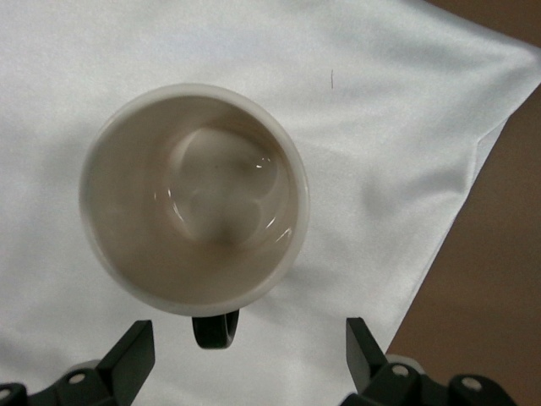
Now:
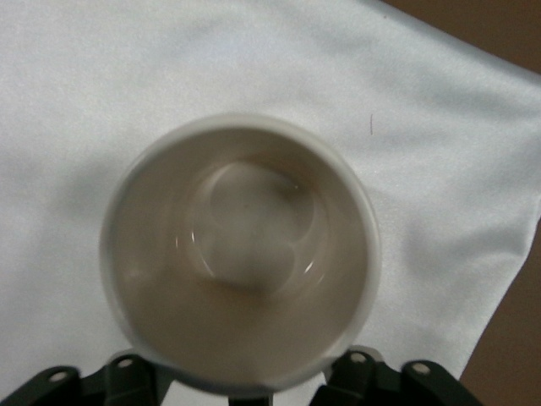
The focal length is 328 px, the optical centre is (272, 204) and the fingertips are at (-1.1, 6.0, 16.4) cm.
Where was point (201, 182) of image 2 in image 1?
[175, 145]
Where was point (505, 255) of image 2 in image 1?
[449, 194]
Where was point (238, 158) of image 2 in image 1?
[206, 123]
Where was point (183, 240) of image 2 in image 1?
[161, 196]
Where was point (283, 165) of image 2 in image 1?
[245, 129]
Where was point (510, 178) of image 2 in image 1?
[454, 125]
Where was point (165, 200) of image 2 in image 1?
[138, 161]
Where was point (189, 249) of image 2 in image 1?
[167, 204]
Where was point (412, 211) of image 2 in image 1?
[370, 158]
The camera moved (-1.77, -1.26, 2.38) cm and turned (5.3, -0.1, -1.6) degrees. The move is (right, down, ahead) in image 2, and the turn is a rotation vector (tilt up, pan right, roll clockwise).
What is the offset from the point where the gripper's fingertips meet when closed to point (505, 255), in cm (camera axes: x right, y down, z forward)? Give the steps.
Match in image 1: (449, 194)
Lens distortion: small
Corrected for the turn = (449, 194) rotated by (-5.3, 0.1, 1.6) degrees = (450, 229)
Shift in x = 450 - 505 = -55 px
Pixels from centre = 450 - 272 = 178 px
Depth = (focal length × move right - pixels from centre × move ahead) / shift = (328 × (-1.77) - 178 × 2.38) / (-55) = (-580.56 - 423.64) / (-55) = -1004.2 / (-55) = 18.3 cm
Right of the camera ≈ 13.2 cm
Down from the camera ≈ 2.9 cm
Offset = (right, down, depth) - fingertips = (13.2, 2.9, 18.3) - (-1.1, 6.0, 16.4) = (14.3, -3.1, 1.9) cm
Between the fingers? no
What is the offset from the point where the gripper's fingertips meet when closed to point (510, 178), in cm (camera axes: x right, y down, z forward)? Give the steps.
Match in image 1: (454, 125)
Lens distortion: small
Corrected for the turn = (454, 125) rotated by (-5.3, 0.1, 1.6) degrees = (453, 161)
Shift in x = 453 - 510 = -57 px
Pixels from centre = 453 - 272 = 181 px
Depth = (focal length × move right - pixels from centre × move ahead) / shift = (328 × (-1.77) - 181 × 2.38) / (-57) = (-580.56 - 430.78) / (-57) = -1011.34 / (-57) = 17.7 cm
Right of the camera ≈ 13.0 cm
Down from the camera ≈ -1.4 cm
Offset = (right, down, depth) - fingertips = (13.0, -1.4, 17.7) - (-1.1, 6.0, 16.4) = (14.1, -7.4, 1.3) cm
Between the fingers? no
